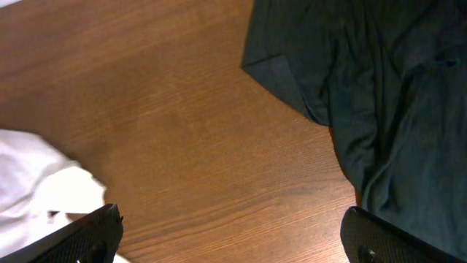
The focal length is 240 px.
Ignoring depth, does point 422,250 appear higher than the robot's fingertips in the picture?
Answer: No
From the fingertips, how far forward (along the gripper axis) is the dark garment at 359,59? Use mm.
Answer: Approx. 264 mm
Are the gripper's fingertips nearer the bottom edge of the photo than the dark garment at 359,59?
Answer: Yes
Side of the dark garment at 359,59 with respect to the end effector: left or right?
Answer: Right
